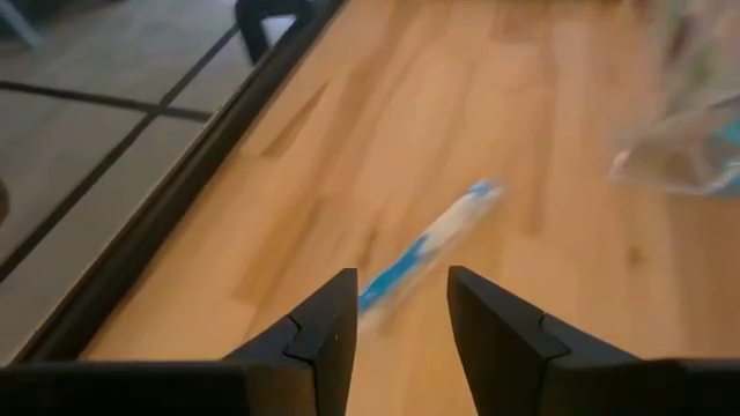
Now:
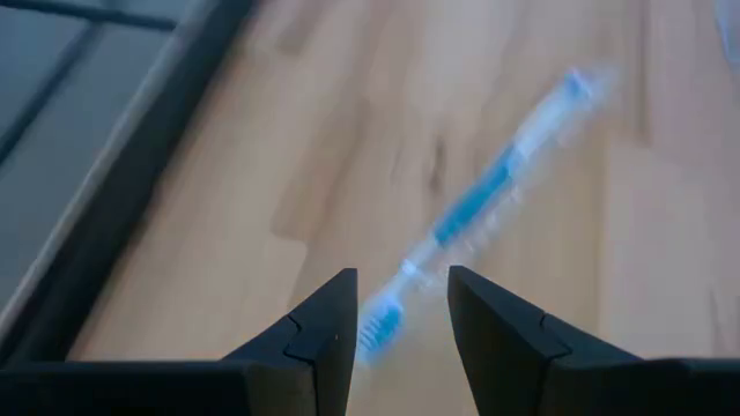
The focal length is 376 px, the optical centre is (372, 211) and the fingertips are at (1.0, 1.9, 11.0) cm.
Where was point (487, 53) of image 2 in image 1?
[420, 162]
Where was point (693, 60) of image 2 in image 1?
[581, 175]
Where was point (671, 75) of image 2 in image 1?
[562, 184]
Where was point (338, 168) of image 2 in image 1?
[291, 247]
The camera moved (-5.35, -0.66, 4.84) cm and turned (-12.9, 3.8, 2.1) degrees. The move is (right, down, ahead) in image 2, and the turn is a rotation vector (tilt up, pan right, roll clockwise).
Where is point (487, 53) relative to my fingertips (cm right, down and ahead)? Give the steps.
Same point in image 1: (420, 162)
Lens distortion: small
Without the rotation = (420, 162) rotated by (12.9, -3.8, -2.1) degrees = (393, 71)
Shift in x = 393 − 487 = -94 px
Pixels from centre = 393 − 372 = 21 px
Depth = (focal length × move right − pixels from centre × move ahead) / shift = (376 × (-5.35) − 21 × 4.84) / (-94) = (-2011.6 − 101.64) / (-94) = -2113.24 / (-94) = 22.5 cm
Right of the camera = (x − centre x) × depth / focal length = (487 − 372) × 22.5 / 376 = 6.9 cm
Down from the camera = (y − centre y) × depth / focal length = (53 − 211) × 22.5 / 376 = -9.5 cm
From the fingertips = (right, down, depth) − fingertips = (6.9, -9.5, 22.5) − (1.0, 1.9, 11.0) = (5.9, -11.4, 11.5) cm
If I closed now, would that point be between the fingertips? no
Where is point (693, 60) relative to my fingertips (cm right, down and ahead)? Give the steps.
Same point in image 1: (581, 175)
Lens distortion: small
Without the rotation = (581, 175) rotated by (12.9, -3.8, -2.1) degrees = (556, 81)
Shift in x = 556 − 693 = -137 px
Pixels from centre = 556 − 372 = 184 px
Depth = (focal length × move right − pixels from centre × move ahead) / shift = (376 × (-5.35) − 184 × 4.84) / (-137) = (-2011.6 − 890.56) / (-137) = -2902.16 / (-137) = 21.2 cm
Right of the camera ≈ 18.4 cm
Down from the camera ≈ -8.6 cm
From the fingertips = (right, down, depth) − fingertips = (18.4, -8.6, 21.2) − (1.0, 1.9, 11.0) = (17.4, -10.5, 10.2) cm
If I closed now, would that point be between the fingertips? no
